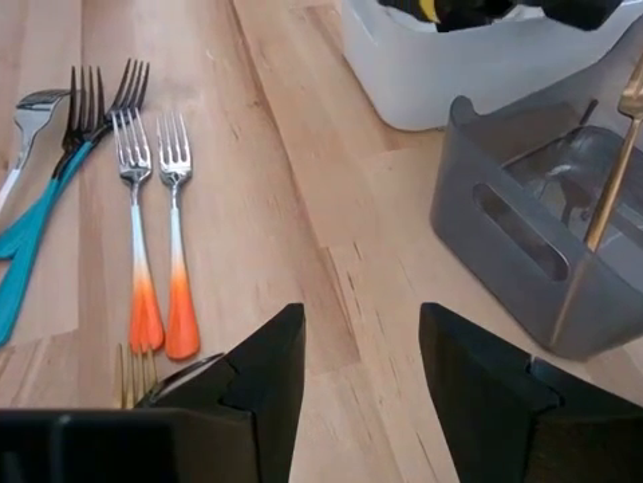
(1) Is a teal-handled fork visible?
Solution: Yes.
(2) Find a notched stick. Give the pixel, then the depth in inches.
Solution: Not in view.
